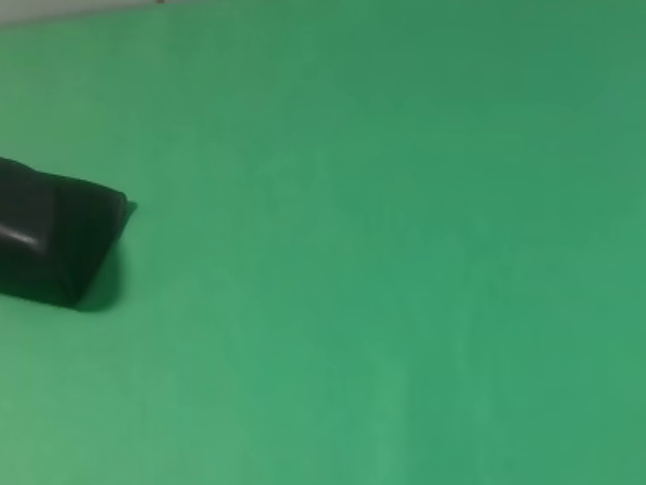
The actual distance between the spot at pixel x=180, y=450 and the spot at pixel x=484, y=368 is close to 13.4 cm.
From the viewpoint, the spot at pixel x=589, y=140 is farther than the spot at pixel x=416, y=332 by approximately 8.2 cm.
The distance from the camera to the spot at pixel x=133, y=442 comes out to 45.4 cm.
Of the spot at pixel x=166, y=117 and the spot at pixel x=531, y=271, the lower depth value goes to the spot at pixel x=531, y=271.
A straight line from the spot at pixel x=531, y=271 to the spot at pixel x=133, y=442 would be 19.7 cm long.
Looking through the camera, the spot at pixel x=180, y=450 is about 44.7 cm away.
